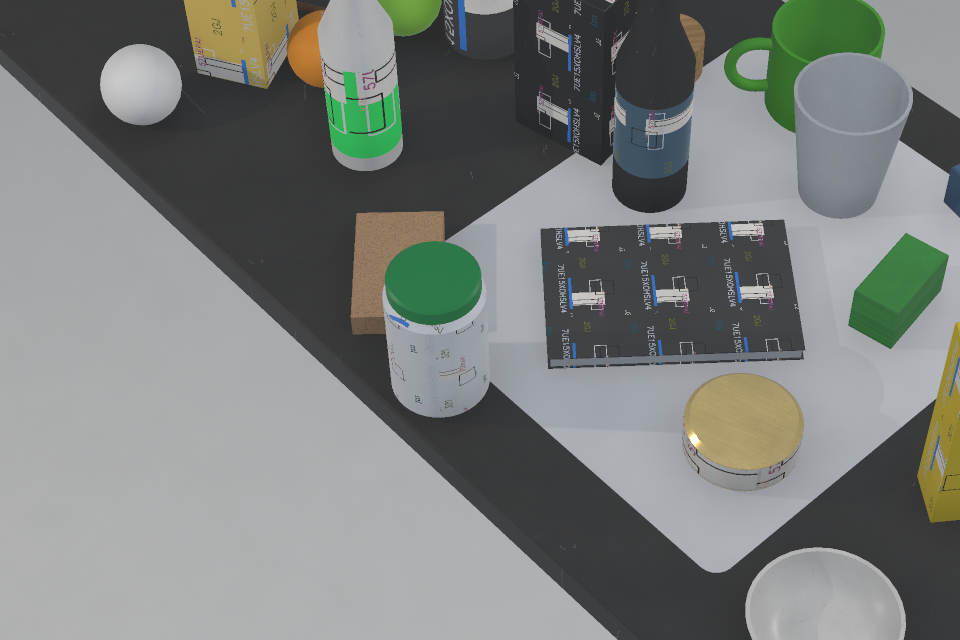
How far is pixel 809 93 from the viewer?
5.008 ft

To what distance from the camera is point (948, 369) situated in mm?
1288

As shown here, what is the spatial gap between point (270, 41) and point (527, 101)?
22.6 centimetres

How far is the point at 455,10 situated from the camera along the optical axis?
5.387ft

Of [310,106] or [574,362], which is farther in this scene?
[310,106]

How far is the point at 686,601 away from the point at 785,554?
7.4cm

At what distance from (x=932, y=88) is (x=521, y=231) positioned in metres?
1.33

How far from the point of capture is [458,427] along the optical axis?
56.51 inches

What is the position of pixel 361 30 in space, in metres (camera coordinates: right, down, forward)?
(-0.090, -0.220, 1.494)

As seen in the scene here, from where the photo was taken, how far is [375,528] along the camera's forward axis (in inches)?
90.17

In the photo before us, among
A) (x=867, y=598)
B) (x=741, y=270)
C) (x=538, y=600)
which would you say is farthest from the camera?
(x=538, y=600)

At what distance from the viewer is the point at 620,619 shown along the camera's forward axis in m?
1.33

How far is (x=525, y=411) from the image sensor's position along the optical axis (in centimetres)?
144.2

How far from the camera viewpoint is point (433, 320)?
135.1 cm

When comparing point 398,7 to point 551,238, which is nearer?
point 551,238

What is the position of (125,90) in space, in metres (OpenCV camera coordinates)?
(-0.288, -0.187, 1.594)

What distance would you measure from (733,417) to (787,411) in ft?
0.13
